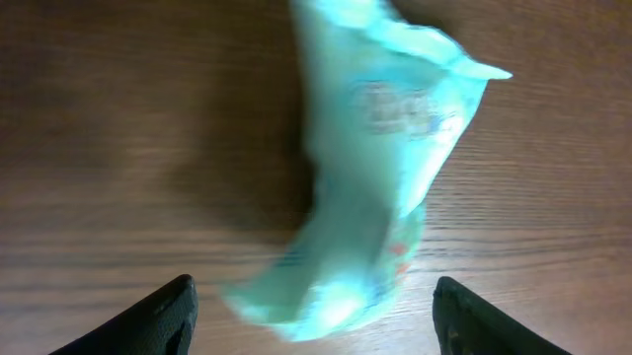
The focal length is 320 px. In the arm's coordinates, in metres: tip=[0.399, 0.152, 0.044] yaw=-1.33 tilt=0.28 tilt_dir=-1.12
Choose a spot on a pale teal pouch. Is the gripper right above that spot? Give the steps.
Pale teal pouch: pixel (396, 82)
Where the gripper would land: (282, 215)
Gap right in the picture: about 0.033 m
Gap up in the picture: about 0.058 m
Picture right, in the arm's axes = (cos(yaw), sin(yaw)) = (cos(-1.33), sin(-1.33)) = (0.238, -0.971)
Picture up, in the arm's axes = (-sin(yaw), cos(yaw)) = (0.971, 0.238)
Move = gap right * picture right + gap up * picture up = 0.033 * (0.238, -0.971) + 0.058 * (0.971, 0.238) = (0.064, -0.018) m
Goal = tip + move = (0.399, 0.152) + (0.064, -0.018) = (0.463, 0.134) m
Length of the move = sqrt(0.064^2 + (-0.018)^2) = 0.066 m
Lined up (within 0.02 m)? 0.066 >= 0.02, so no
